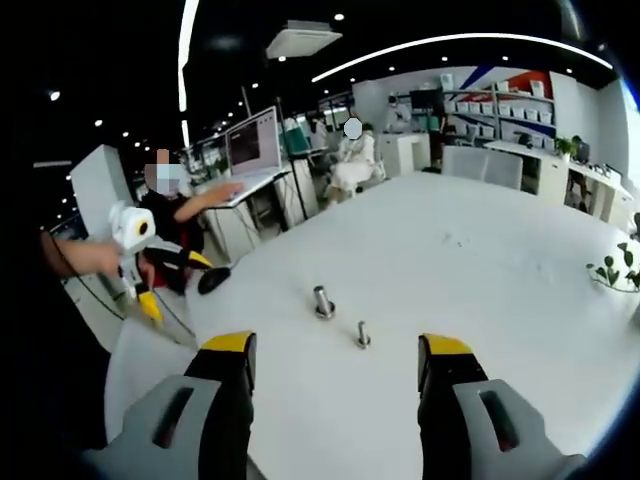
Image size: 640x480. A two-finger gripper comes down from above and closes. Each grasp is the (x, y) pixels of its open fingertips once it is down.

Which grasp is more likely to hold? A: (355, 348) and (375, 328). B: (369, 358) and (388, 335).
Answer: A

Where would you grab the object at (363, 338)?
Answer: [[356, 344], [371, 330]]

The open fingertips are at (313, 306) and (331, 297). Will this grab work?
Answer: Yes

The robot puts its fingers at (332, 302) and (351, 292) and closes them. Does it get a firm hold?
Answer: No

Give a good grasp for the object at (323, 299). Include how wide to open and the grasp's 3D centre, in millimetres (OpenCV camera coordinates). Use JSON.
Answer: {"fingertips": [[314, 313], [330, 291]], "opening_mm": 55, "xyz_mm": [-7, 96, 348]}

